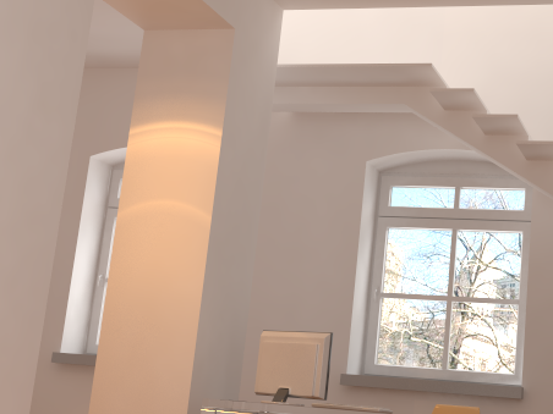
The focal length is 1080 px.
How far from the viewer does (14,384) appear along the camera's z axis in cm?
486

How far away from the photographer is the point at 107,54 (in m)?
8.98

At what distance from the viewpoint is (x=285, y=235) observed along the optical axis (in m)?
8.46

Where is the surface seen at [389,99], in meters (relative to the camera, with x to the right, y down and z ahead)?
(0.80, -0.76, 7.64)

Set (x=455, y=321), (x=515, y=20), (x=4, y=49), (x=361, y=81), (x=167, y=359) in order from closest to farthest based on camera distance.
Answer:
(x=4, y=49) < (x=167, y=359) < (x=361, y=81) < (x=515, y=20) < (x=455, y=321)

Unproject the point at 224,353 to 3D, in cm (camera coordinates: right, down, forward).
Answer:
(-31, 90, 679)

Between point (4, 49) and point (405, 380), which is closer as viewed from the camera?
point (4, 49)

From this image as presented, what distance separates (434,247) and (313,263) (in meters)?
2.20

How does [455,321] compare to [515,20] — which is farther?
[455,321]

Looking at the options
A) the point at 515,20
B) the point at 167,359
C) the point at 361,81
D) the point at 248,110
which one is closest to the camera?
the point at 167,359

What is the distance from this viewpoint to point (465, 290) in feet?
32.7

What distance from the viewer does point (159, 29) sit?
697cm

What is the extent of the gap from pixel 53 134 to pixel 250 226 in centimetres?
225

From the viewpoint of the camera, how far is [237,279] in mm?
6938

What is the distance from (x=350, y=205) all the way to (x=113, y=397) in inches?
101

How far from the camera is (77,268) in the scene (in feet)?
30.0

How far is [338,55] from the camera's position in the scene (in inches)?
339

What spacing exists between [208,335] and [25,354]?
180 centimetres

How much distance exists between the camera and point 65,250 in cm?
916

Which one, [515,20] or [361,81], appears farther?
[515,20]

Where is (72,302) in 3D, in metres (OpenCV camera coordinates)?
(-1.63, 0.77, 9.11)

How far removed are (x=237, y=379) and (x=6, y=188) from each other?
2.68m

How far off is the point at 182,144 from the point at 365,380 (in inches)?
92.6
